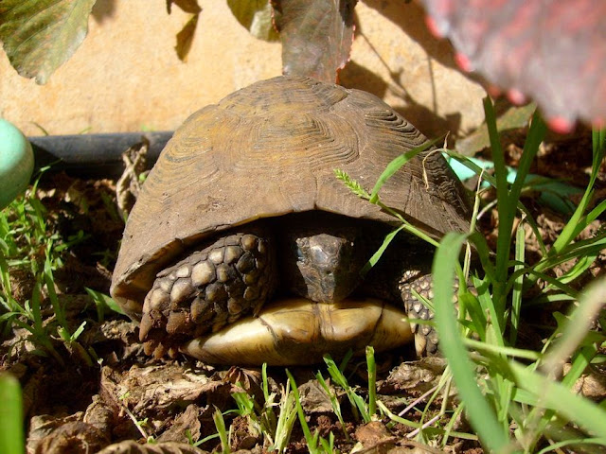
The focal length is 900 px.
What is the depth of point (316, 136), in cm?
32.9
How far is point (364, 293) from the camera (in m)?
0.344
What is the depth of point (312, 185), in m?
0.311
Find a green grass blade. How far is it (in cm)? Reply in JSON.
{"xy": [398, 166], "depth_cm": 27.0}
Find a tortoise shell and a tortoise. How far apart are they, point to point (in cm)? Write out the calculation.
Tortoise shell: at (278, 173), depth ≈ 31.8 cm
Tortoise: at (284, 230), depth ≈ 33.1 cm
Offset in the image plane ≈ 2.0 cm
Depth offset = 33.1 − 31.8 = 1.3 cm
Distance = √(offset in the image plane² + depth offset²) = √(2.0² + 1.3²) = 2.4 cm
